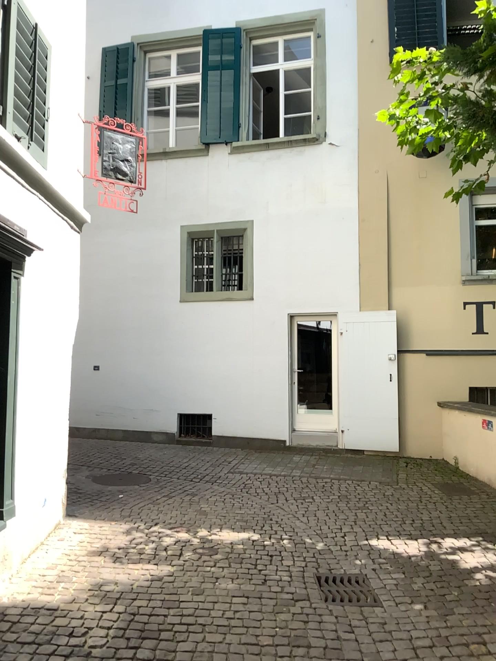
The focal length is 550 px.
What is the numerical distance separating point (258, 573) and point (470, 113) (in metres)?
3.66

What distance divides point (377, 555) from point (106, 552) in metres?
2.13

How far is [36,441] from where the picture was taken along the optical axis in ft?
14.2

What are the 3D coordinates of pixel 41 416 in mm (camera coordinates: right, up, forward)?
(-1650, -693, 4375)

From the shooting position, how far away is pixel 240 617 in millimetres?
3316

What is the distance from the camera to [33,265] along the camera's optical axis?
423 cm

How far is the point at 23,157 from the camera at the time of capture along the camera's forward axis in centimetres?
402

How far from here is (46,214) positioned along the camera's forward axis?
4441mm

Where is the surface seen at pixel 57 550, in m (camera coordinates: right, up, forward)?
(-1.47, -1.70, 4.22)

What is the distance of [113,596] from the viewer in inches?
138

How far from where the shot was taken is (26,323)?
4.22 m

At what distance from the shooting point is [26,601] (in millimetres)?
3350

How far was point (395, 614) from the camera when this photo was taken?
3.40m

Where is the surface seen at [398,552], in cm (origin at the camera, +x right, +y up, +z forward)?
(120, -181, 445)
